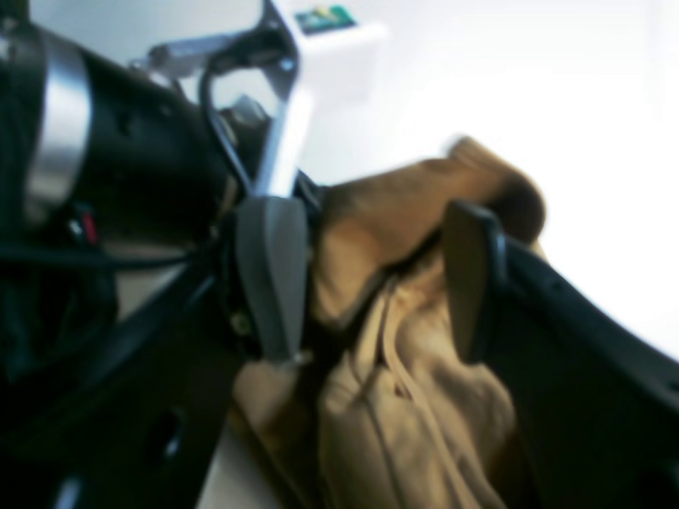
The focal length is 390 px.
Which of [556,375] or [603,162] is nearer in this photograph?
[556,375]

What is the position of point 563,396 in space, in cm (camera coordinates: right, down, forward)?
(3.9, 2.5, 6.5)

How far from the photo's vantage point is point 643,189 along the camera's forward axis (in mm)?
289

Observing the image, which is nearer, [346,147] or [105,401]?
[105,401]

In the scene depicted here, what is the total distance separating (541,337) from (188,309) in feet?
0.217

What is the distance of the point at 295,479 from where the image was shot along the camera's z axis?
19.6cm

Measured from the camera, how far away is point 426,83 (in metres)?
0.292

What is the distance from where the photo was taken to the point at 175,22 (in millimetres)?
272

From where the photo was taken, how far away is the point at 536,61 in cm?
31.4

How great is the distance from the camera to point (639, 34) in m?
0.344

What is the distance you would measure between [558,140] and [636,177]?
0.072 meters

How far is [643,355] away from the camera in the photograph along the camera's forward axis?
5.4cm

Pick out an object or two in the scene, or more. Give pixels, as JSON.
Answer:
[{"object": "t-shirt", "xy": [407, 396]}]

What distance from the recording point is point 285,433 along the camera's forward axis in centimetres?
20.2

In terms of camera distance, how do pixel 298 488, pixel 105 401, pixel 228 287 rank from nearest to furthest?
pixel 105 401
pixel 228 287
pixel 298 488

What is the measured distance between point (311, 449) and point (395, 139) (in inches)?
7.98

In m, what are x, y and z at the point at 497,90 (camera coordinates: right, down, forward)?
(0.127, -0.131, 0.300)

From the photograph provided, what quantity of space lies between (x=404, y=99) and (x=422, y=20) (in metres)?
0.082
